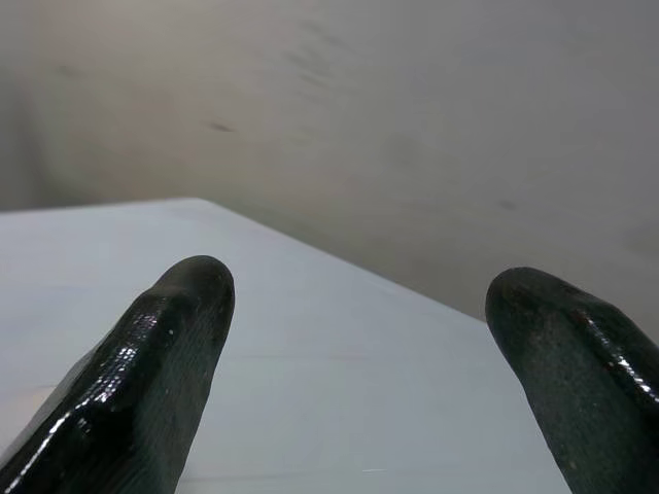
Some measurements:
Operator: how far away is the surface at [638, 364] from the camera in this shot
Options: 1.2 inches | 0.6 inches | 0.3 inches | 2.4 inches
Robot: 2.4 inches
Operator: I want the depth gap: how far behind the surface at [560, 417] is the surface at [243, 111]?
Options: 14.5 inches | 57.9 inches | 28.9 inches
Robot: 28.9 inches
Operator: Is it the case that the surface at [554, 367] is closer to the camera than the surface at [355, 182]?
Options: No | Yes
Robot: Yes
Operator: The surface at [273, 44] is further than the surface at [605, 419] by how much?
Options: 27.6 inches | 15.2 inches | 90.5 inches | 49.9 inches
Robot: 27.6 inches
Operator: What's the straight distance from the surface at [638, 364] over to the surface at [243, 111]?
Options: 17.8 inches | 32.5 inches | 9.8 inches | 5.4 inches
Robot: 32.5 inches
Operator: How far is the surface at [273, 44] from the surface at [554, 367]?
Options: 61.3 inches | 31.6 inches | 119.0 inches | 16.3 inches
Robot: 31.6 inches
